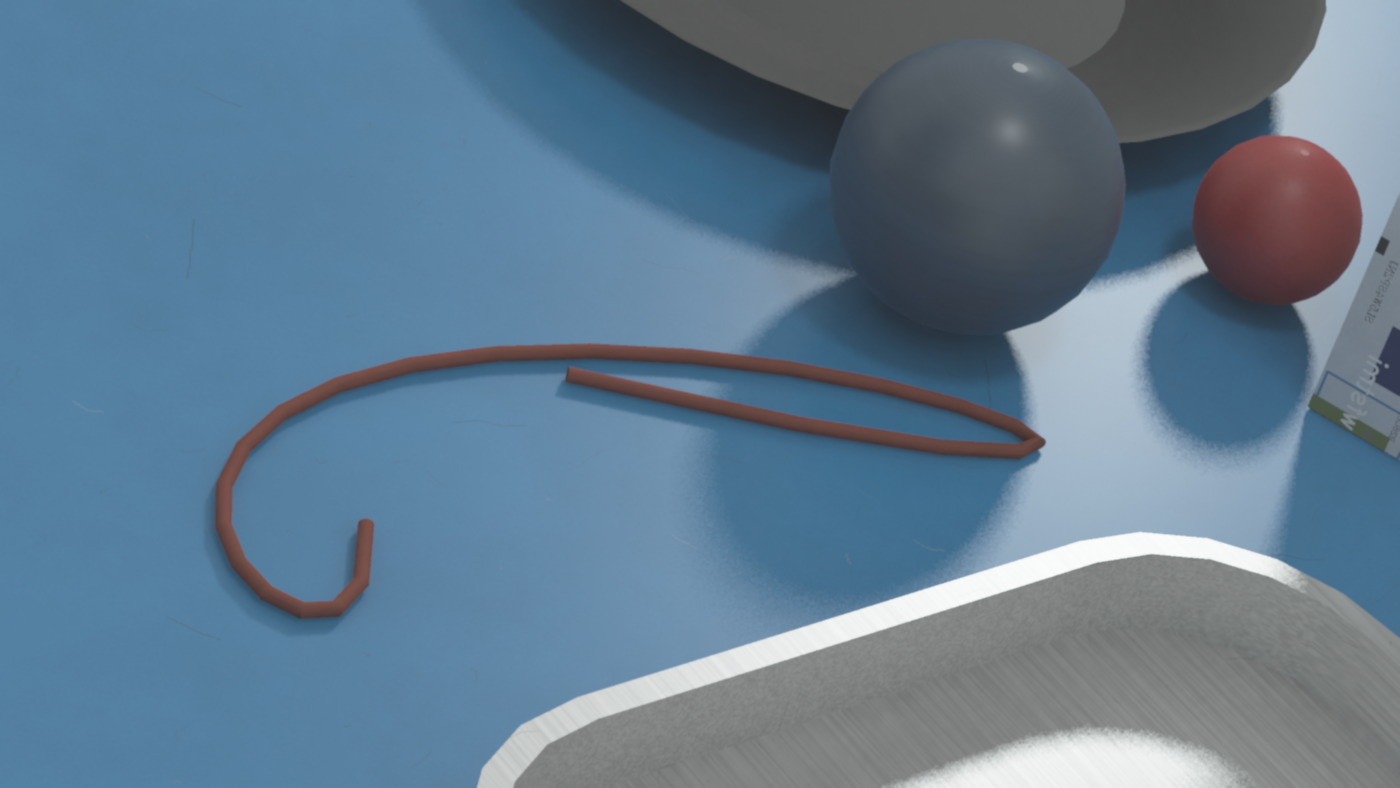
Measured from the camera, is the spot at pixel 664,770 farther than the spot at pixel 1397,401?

No.

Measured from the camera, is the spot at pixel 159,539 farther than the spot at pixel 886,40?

No.

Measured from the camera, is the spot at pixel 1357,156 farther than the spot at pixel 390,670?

Yes.

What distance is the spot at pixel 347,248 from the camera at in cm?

About 104.0 centimetres.

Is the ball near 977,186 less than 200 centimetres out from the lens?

Yes.

